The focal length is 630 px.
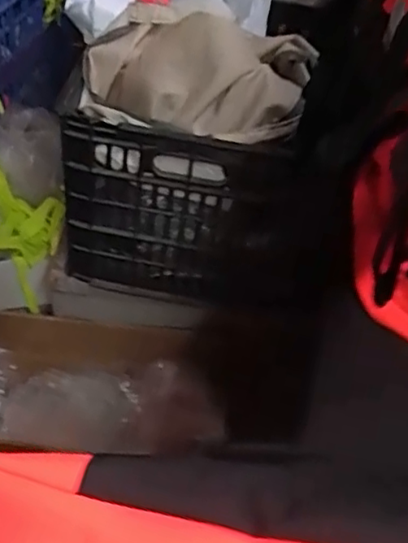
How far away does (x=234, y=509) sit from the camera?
0.35 m

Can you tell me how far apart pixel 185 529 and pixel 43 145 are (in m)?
0.87

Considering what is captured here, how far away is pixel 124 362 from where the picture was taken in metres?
1.02

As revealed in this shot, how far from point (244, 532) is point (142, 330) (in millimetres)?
658

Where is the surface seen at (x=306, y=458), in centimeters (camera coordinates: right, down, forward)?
(5.9, 10.8, 36.7)

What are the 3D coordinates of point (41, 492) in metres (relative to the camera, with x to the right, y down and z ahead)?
(-0.091, 0.123, 0.346)

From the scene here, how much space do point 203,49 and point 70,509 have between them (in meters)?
0.58

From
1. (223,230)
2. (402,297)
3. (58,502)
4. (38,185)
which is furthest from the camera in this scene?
(38,185)

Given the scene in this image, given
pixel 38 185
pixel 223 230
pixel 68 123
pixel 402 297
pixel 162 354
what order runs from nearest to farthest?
1. pixel 402 297
2. pixel 68 123
3. pixel 223 230
4. pixel 162 354
5. pixel 38 185

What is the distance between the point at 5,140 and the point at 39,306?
0.32m

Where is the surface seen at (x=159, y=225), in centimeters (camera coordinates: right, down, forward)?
(-5.8, -6.0, 81.2)

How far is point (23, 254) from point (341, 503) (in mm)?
797

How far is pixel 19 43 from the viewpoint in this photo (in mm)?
1539

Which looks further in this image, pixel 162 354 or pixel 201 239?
pixel 162 354

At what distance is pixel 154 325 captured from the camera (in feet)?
3.20

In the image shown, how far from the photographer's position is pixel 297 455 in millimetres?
370

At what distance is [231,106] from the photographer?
2.483ft

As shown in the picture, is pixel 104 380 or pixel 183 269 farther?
pixel 104 380

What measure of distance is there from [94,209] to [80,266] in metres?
0.11

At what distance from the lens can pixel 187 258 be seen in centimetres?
84.2

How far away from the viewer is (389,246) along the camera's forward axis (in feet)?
1.34

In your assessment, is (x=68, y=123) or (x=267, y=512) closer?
(x=267, y=512)

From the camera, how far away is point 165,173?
0.75 m
